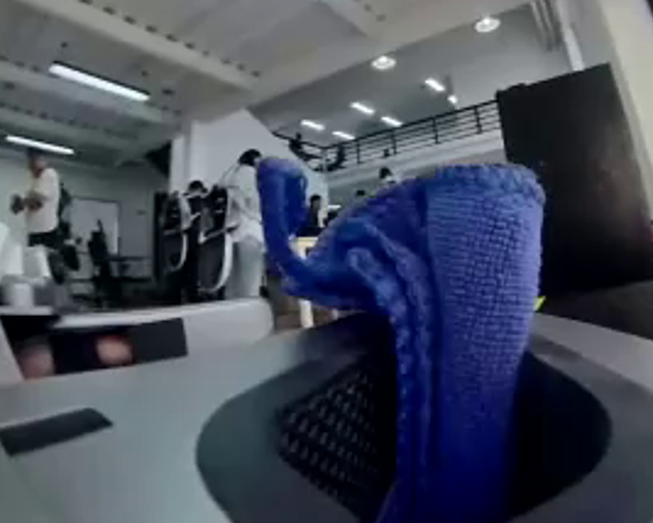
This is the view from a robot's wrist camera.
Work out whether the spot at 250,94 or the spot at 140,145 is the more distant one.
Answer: spot at 140,145
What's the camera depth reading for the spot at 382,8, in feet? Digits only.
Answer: 10.1
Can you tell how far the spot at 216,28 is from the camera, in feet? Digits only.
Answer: 11.2
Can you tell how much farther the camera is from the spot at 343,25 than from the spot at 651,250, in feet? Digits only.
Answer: 8.4
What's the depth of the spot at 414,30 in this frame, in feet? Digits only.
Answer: 10.2
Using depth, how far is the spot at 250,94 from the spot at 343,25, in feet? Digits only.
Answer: 5.9
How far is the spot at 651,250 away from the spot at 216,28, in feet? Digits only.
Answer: 13.5
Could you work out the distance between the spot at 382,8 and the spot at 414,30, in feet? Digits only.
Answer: 1.3
